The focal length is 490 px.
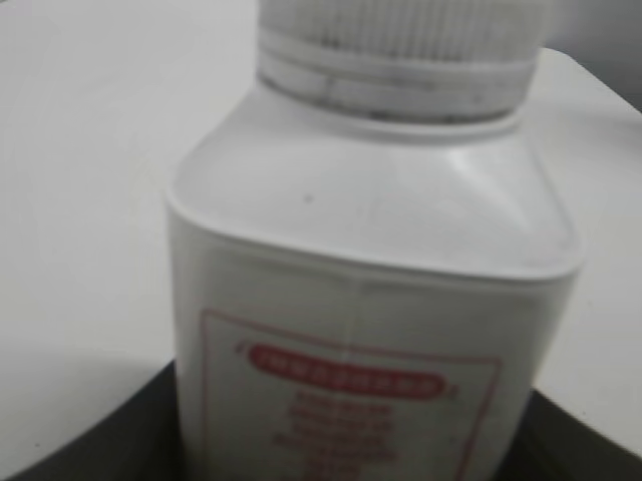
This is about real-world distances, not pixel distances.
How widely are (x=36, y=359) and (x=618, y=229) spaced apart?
0.284 m

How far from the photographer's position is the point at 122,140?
275 millimetres

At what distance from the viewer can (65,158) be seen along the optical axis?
0.825ft

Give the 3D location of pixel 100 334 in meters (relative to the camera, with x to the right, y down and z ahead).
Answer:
(-0.074, 0.037, 0.166)

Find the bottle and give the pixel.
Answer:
(371, 302)

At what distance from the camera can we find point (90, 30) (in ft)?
1.356

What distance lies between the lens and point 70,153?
25.6cm

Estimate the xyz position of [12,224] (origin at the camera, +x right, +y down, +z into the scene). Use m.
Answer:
(-0.127, 0.000, 0.204)

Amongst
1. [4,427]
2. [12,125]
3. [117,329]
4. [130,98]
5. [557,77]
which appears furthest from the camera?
[557,77]

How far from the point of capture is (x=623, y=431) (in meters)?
0.165

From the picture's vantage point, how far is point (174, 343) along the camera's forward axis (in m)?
0.167

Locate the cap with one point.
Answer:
[401,41]

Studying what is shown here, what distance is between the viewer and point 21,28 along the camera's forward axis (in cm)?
39.5

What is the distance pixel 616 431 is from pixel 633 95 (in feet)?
1.978

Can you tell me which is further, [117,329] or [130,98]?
[130,98]

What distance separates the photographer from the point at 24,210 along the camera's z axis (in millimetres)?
213

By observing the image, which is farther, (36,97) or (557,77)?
(557,77)

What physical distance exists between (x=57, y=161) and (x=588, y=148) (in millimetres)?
351
